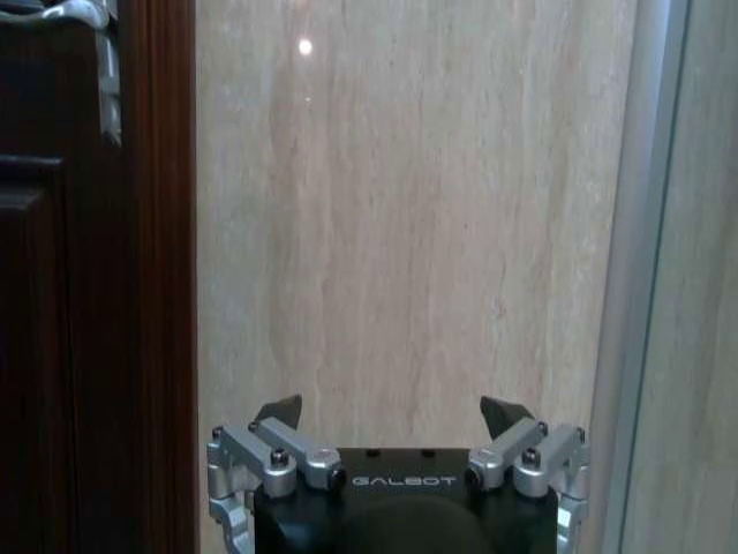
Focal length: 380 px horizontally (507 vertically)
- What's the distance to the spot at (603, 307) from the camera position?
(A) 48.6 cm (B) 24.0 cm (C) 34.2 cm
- (A) 48.6 cm
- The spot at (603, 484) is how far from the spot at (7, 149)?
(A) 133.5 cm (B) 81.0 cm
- (B) 81.0 cm
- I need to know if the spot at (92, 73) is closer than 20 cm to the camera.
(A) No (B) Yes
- (A) No
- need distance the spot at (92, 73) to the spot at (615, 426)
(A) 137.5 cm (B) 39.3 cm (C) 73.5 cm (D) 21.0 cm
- (C) 73.5 cm
